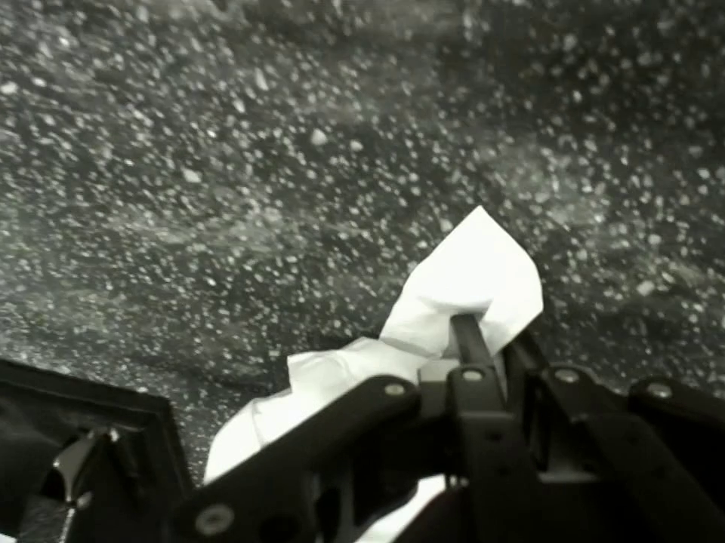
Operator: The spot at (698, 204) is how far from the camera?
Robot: 13.2 cm
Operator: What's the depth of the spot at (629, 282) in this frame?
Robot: 14.9 cm
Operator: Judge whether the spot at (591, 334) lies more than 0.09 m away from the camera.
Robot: yes
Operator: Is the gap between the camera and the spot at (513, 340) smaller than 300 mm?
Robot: yes
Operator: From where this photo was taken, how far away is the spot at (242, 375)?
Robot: 22.3 cm
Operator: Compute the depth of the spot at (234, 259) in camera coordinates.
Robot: 19.0 cm
